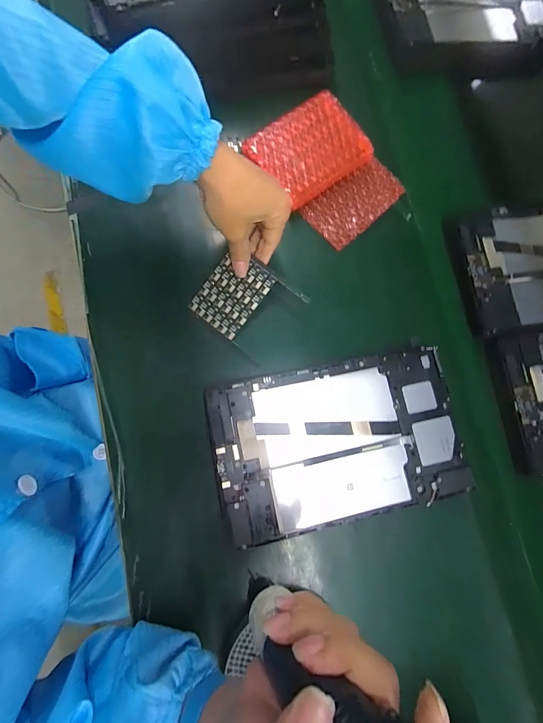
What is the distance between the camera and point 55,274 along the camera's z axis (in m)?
0.993

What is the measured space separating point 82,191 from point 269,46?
0.869 feet

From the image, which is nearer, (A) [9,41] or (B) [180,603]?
(A) [9,41]

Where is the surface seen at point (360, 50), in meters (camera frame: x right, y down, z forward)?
(0.115, -0.404, 0.436)

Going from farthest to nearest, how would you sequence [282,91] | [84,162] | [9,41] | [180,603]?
1. [282,91]
2. [180,603]
3. [84,162]
4. [9,41]

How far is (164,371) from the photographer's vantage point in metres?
0.389

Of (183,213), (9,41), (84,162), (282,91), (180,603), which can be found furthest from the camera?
(282,91)

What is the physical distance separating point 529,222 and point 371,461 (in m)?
0.346

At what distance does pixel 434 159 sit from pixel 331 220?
0.256 m

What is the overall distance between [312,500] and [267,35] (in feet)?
1.619

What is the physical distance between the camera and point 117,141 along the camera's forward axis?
226 millimetres

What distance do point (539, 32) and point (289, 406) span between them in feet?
1.984

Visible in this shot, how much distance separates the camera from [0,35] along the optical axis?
0.188 m

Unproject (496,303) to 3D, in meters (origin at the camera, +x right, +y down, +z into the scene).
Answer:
(0.251, -0.065, 0.375)

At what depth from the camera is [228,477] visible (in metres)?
0.311

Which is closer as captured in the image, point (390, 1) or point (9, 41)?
point (9, 41)

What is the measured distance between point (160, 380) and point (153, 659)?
245 mm

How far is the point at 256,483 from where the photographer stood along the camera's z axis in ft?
1.024

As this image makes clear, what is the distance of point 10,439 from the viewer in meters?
0.304

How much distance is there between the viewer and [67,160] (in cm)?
24.9

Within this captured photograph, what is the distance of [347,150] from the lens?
377 millimetres

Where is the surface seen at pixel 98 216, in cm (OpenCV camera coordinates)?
(-18.8, -15.7, 36.5)

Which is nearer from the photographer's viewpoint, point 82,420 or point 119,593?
point 82,420
